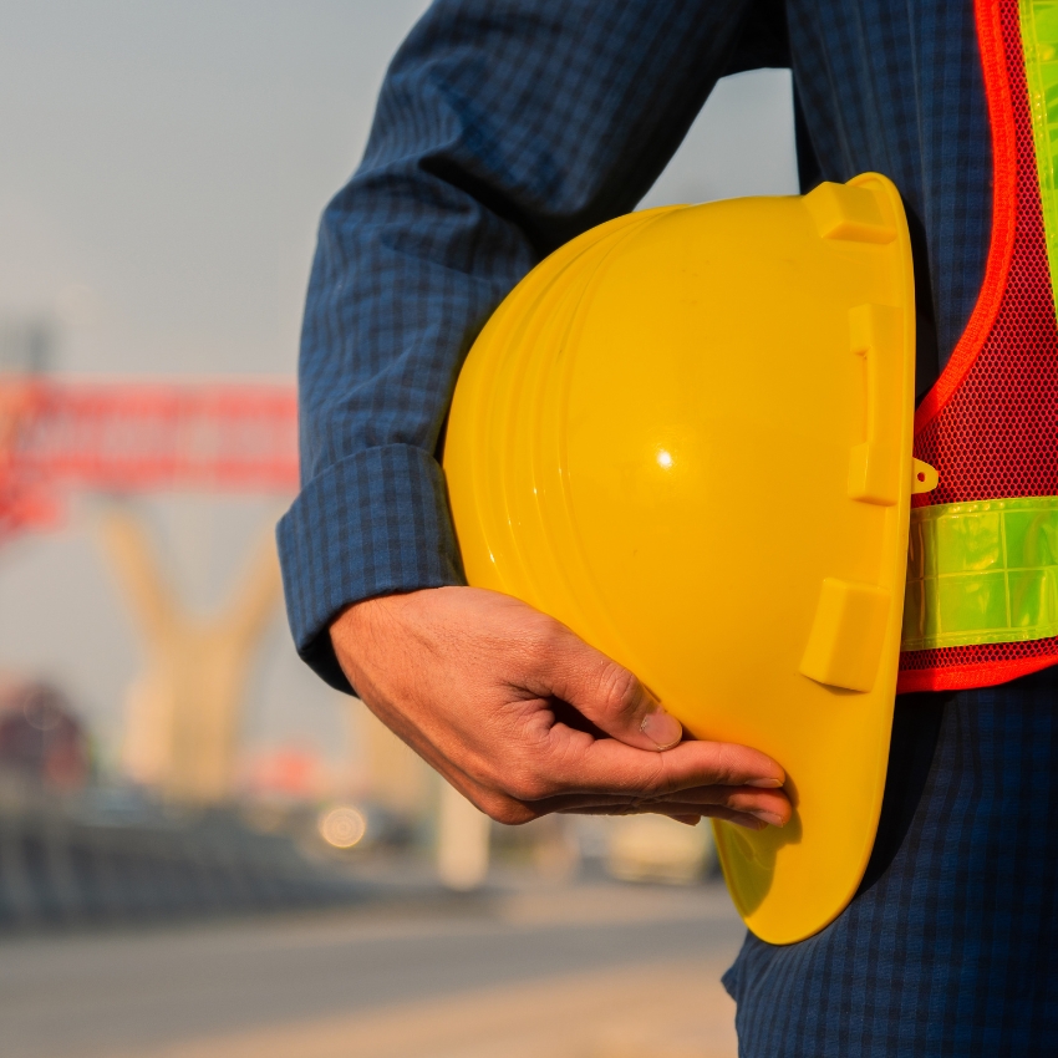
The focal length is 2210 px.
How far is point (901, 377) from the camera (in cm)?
79.7
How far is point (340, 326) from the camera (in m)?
0.884
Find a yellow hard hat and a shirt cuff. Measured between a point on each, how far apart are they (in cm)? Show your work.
Yellow hard hat: pixel (718, 491), depth ≈ 80.3 cm
Shirt cuff: pixel (364, 542), depth ≈ 82.1 cm
Difference across the image ≈ 13.2 cm
Depth difference = 82.1 - 80.3 = 1.8 cm
Distance = √(difference across the image² + depth difference²) = √(13.2² + 1.8²) = 13.3 cm
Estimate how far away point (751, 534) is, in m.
0.804
